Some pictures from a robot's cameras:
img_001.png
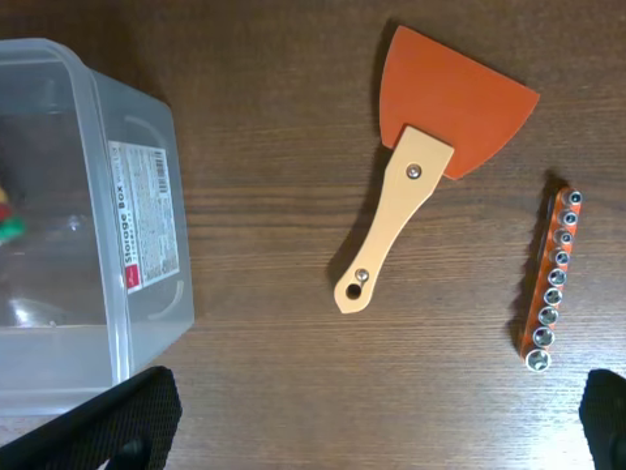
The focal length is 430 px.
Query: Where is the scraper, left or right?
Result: Right.
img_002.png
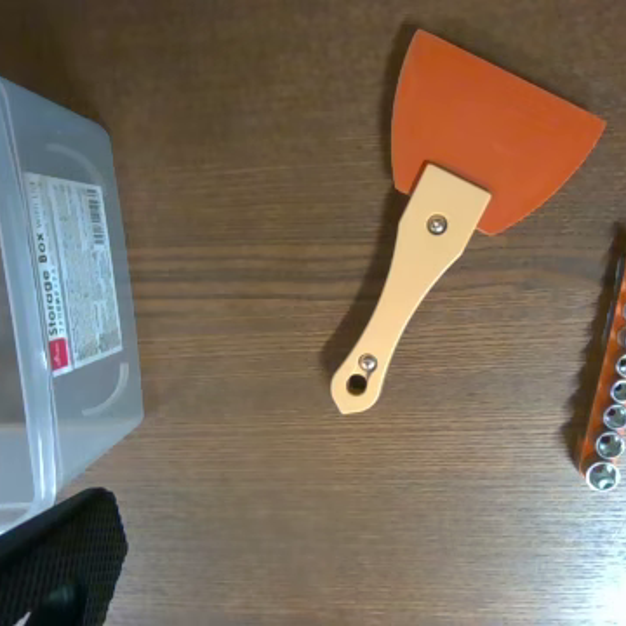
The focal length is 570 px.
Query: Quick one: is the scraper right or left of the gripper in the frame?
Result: Right.
